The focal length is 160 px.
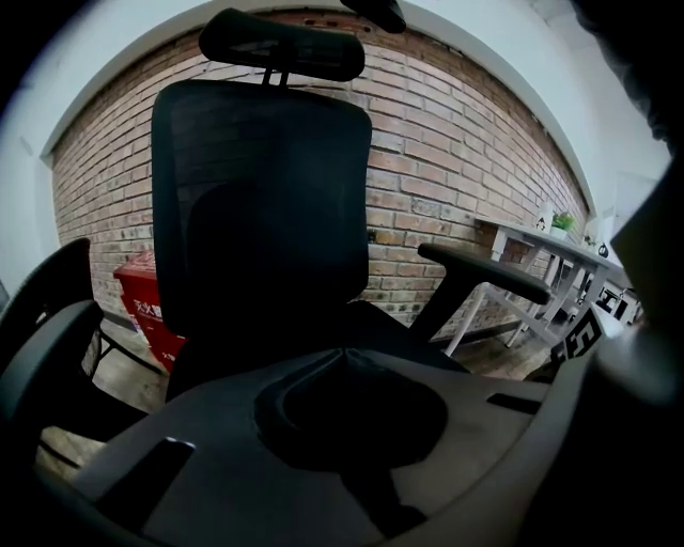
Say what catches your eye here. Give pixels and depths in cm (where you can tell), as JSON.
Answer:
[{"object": "red bin", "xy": [144, 311]}, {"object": "white table", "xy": [534, 240]}, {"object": "tall black backrest", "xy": [262, 204], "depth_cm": 27.9}, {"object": "brick wall", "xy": [449, 161], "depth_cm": 44.1}]

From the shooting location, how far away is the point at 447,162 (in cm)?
44.2

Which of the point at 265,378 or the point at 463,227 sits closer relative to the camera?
the point at 265,378

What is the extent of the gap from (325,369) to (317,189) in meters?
0.335

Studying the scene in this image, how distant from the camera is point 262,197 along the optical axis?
10.87 inches

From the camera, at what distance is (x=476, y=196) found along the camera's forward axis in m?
0.497

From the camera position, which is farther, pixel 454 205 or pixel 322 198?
pixel 454 205

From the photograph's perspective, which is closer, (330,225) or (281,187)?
(281,187)

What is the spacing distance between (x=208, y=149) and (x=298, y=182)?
8.04 inches

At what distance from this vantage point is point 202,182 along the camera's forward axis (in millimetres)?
233

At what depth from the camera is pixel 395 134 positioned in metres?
0.397

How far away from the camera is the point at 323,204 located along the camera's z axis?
13.09 inches

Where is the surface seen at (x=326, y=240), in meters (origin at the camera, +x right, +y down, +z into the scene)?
(-0.030, -0.064, 0.348)

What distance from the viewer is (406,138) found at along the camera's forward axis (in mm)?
404

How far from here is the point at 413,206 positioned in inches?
19.51

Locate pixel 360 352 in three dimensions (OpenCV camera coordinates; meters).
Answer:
(0.013, 0.053, 0.096)

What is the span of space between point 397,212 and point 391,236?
0.084 m

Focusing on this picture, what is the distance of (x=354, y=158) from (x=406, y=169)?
0.204 m
